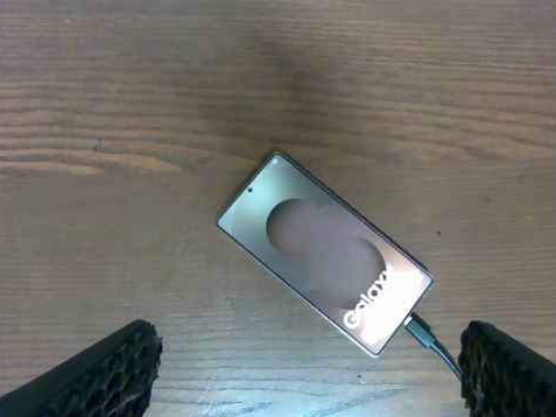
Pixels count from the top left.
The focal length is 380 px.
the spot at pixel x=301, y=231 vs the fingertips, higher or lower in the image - Higher
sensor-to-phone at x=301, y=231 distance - 29.4 centimeters
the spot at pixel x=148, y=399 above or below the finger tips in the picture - Below
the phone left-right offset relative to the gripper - Left 0.9 centimeters
